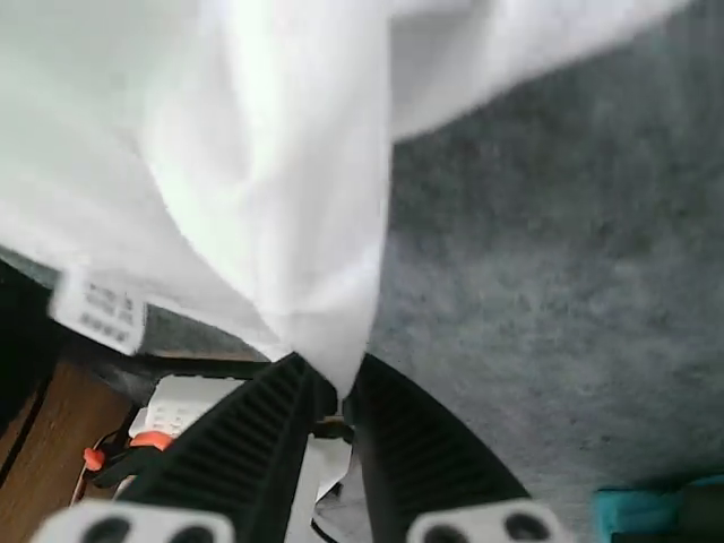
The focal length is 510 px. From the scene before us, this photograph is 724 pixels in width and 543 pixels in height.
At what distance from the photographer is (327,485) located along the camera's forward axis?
0.252m

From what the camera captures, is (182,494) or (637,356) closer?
(182,494)

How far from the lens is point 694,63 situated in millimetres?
117

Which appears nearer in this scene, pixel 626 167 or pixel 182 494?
pixel 182 494

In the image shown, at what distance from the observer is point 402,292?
0.182 meters

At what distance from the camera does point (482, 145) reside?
139mm

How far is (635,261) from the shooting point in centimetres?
15.8

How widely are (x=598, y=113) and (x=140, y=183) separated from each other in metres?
0.131

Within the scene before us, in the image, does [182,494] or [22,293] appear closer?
[182,494]

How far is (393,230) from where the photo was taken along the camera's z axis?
0.160m

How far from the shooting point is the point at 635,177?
13.9 cm

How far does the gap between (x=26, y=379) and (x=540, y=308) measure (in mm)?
197

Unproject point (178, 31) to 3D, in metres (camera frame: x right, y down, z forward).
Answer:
(-0.047, -0.058, 0.123)

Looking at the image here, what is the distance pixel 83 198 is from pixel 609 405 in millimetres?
210

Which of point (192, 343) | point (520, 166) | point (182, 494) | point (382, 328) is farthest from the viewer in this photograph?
point (192, 343)

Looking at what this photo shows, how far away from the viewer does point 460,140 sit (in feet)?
0.454

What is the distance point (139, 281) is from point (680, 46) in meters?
0.183

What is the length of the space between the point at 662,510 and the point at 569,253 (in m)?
0.161

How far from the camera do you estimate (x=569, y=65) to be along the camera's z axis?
121 mm

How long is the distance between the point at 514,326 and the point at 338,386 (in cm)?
8.6

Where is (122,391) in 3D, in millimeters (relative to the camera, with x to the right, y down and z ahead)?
(-126, 60, 257)

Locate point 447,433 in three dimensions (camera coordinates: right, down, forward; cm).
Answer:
(1.4, 3.1, 9.7)

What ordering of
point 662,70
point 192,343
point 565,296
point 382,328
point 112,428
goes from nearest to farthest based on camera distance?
point 662,70 → point 565,296 → point 382,328 → point 192,343 → point 112,428
